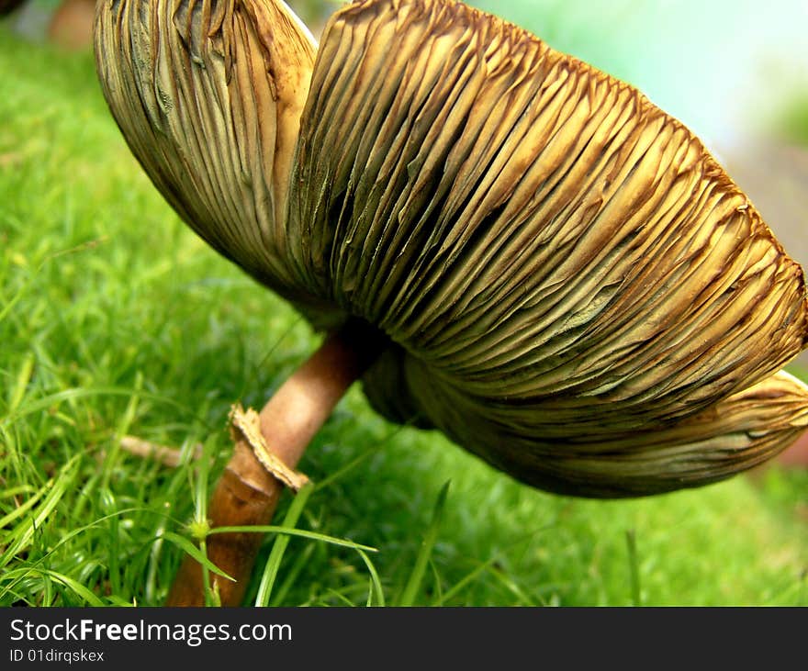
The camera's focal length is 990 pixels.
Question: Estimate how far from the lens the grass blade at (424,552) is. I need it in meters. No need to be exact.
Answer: 0.20 metres.

